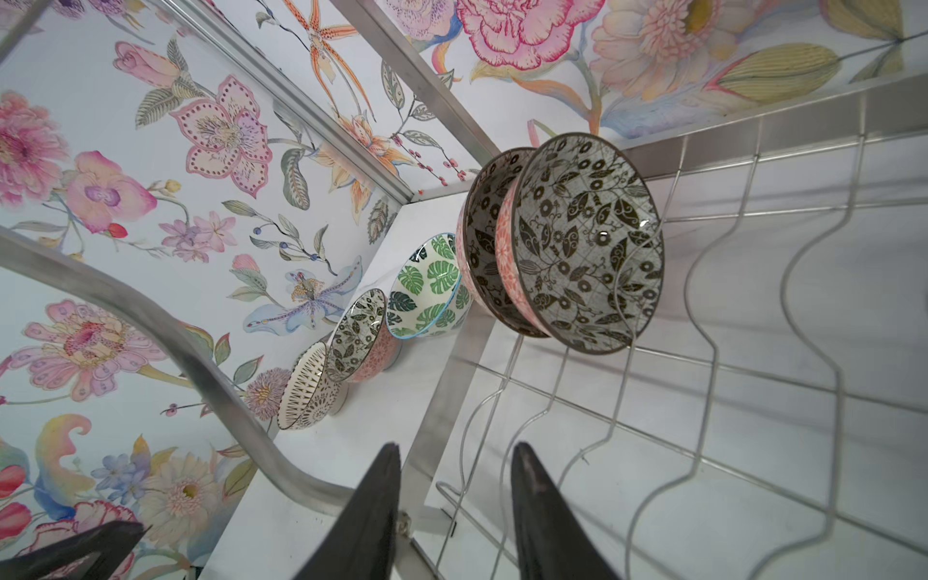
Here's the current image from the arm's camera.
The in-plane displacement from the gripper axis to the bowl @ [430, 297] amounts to 0.03 m to the left and 0.11 m down.
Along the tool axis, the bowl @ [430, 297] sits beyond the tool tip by 0.29 m.
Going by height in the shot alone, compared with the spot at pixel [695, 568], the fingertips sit higher.
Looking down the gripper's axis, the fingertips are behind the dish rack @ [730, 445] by 0.05 m.
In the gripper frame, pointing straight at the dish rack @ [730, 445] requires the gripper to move down.
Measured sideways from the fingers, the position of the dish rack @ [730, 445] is 0.14 m to the right.
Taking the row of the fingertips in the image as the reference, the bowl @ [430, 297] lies above it.
